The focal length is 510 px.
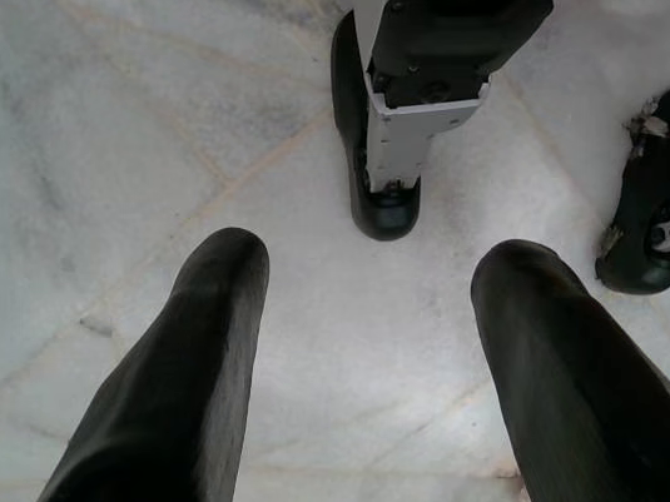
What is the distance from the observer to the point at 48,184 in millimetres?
461

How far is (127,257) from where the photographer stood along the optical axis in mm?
481

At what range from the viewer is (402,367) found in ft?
1.720

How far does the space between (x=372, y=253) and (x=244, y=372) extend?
1.359 ft

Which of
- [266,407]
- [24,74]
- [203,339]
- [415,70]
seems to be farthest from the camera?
[266,407]

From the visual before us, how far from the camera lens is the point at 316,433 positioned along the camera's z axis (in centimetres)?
53.4

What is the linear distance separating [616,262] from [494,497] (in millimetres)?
293

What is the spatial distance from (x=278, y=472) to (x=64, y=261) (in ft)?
1.001

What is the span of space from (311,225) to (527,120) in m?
0.225

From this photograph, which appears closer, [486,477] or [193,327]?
[193,327]

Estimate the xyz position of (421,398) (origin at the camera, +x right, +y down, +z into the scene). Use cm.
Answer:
(9.0, 15.4, 53.4)

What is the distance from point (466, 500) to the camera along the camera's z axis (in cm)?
56.8

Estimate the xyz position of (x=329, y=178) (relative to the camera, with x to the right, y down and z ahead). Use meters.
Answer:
(-0.005, -0.068, 0.474)

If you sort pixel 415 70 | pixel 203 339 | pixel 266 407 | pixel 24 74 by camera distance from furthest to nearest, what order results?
pixel 266 407 → pixel 24 74 → pixel 415 70 → pixel 203 339

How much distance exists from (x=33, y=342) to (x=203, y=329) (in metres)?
0.515

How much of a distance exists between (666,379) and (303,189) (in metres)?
0.420

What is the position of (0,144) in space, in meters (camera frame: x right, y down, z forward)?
(-0.301, -0.096, 0.450)

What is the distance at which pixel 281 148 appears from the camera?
18.22 inches

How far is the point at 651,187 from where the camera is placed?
1.501 ft

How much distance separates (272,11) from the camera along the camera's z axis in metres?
0.434

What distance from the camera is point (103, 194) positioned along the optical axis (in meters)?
0.466

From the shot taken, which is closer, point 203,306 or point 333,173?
point 203,306

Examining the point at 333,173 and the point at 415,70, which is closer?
the point at 415,70
